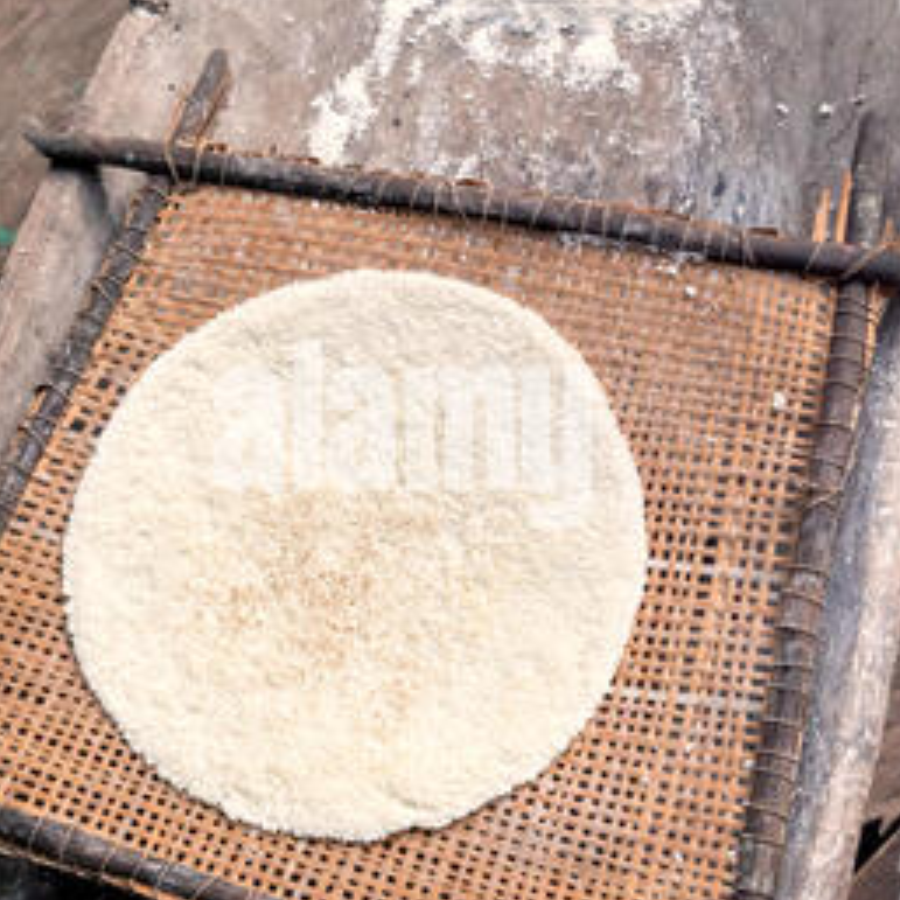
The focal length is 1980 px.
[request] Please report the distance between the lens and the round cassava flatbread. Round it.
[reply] 95 cm.
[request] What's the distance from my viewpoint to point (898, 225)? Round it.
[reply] 101 cm.
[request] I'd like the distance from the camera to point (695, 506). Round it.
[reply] 96 cm.
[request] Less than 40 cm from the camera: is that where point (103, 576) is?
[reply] No.
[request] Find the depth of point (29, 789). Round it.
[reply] 93 cm.
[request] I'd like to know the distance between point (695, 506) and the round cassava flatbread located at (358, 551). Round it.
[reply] 16 cm.
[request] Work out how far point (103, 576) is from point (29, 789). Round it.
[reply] 11 cm.
